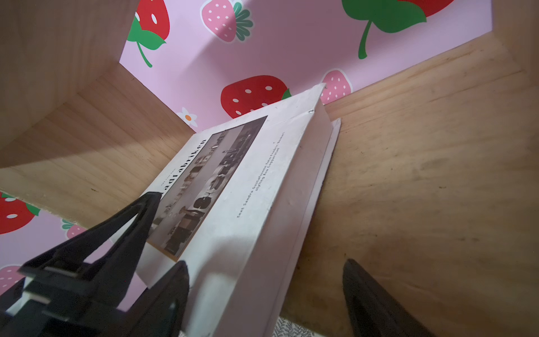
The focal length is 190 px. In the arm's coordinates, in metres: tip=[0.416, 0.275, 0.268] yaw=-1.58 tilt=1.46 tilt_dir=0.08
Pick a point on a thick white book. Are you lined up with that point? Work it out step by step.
Thick white book: at (238, 185)
Where the gripper would land if lowered straight down: (304, 299)
Gap right in the picture ~ -0.017 m
Gap up in the picture ~ 0.065 m
Picture right, in the arm's axes = (cos(yaw), sin(yaw)) = (cos(-1.58), sin(-1.58)) = (-0.009, -1.000)
Picture up, in the arm's axes = (-sin(yaw), cos(yaw)) = (1.000, -0.009)
Move = gap right * picture right + gap up * picture up = -0.017 * (-0.009, -1.000) + 0.065 * (1.000, -0.009) = (0.065, 0.016) m
New position = tip + move = (0.416, 0.275) + (0.065, 0.016) = (0.481, 0.291) m
Distance to move = sqrt(0.065**2 + 0.016**2) = 0.067 m
Lined up (within 0.02 m)? 0.067 >= 0.02, so no
